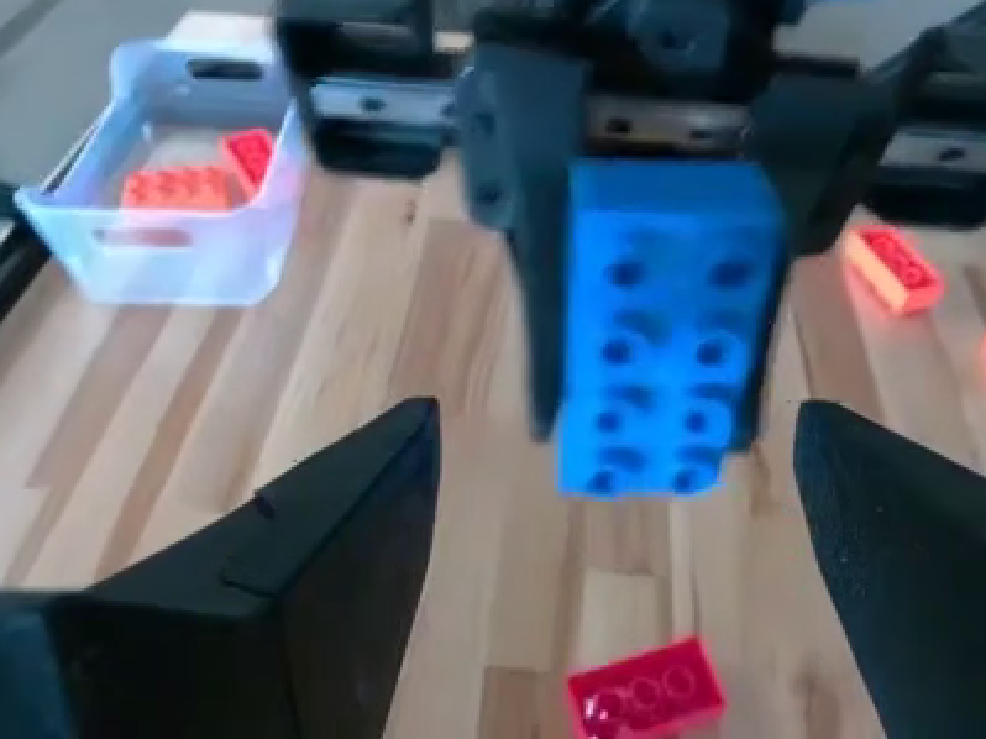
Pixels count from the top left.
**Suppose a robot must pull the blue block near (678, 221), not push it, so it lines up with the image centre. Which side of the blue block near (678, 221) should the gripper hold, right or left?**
left

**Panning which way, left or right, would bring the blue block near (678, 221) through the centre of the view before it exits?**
right

